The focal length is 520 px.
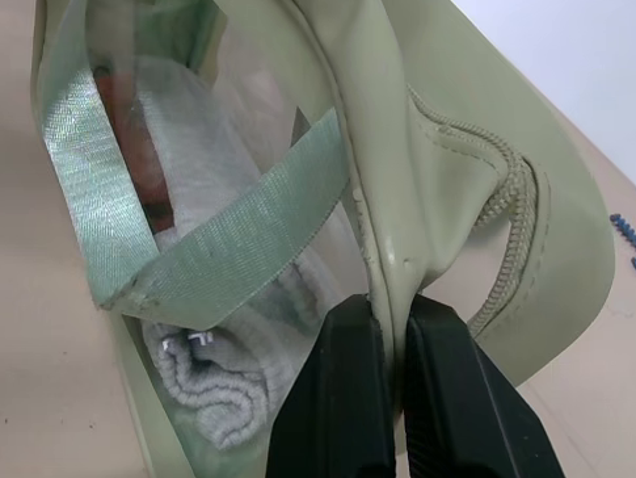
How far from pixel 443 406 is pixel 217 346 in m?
0.121

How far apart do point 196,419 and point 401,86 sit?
0.128m

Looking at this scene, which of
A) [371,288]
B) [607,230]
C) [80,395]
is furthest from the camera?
[80,395]

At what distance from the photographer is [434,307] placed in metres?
0.083

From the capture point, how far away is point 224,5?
0.412 ft

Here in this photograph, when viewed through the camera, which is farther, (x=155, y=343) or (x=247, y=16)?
(x=155, y=343)

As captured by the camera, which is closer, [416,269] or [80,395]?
[416,269]

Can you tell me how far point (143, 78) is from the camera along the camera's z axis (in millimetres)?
199

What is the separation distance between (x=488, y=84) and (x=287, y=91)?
47 millimetres

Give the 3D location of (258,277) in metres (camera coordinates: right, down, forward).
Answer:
(-0.014, 0.009, 0.120)

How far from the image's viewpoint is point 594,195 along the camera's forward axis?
11.0 centimetres

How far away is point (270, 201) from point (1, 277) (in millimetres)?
145

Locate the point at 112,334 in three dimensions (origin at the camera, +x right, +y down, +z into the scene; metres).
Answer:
(-0.080, 0.037, 0.202)

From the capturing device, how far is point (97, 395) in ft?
0.605

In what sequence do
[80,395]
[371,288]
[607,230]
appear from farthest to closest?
[80,395]
[607,230]
[371,288]

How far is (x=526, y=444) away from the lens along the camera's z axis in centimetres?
6.2

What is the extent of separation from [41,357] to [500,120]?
0.171 meters

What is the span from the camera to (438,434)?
0.063m

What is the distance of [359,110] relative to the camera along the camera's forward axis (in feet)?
0.318

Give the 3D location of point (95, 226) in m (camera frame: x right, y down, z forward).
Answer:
(-0.068, -0.004, 0.159)

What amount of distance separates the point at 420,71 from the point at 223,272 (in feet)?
0.211

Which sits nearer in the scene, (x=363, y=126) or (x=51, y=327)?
(x=363, y=126)

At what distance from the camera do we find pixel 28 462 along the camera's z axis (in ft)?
0.530
